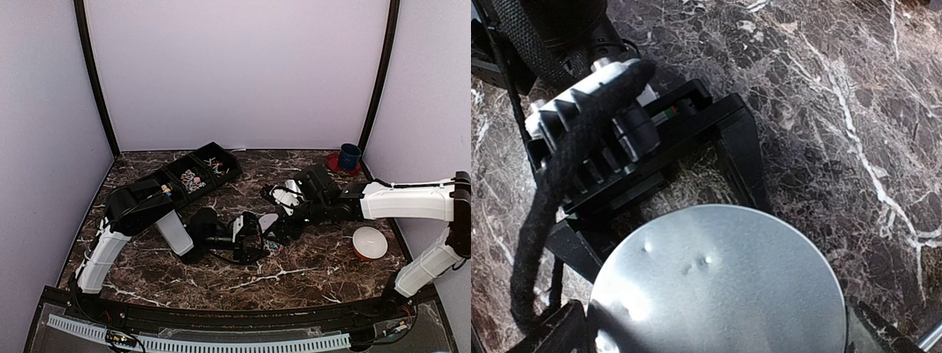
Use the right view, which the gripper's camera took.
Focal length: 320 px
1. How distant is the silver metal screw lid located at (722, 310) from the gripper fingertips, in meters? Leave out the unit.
0.006
